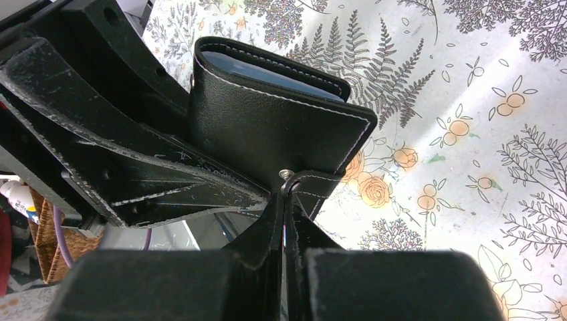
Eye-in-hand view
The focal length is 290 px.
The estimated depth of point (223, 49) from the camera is 4.8 in.
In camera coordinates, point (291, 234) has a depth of 3.6 in.
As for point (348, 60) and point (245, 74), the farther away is point (348, 60).
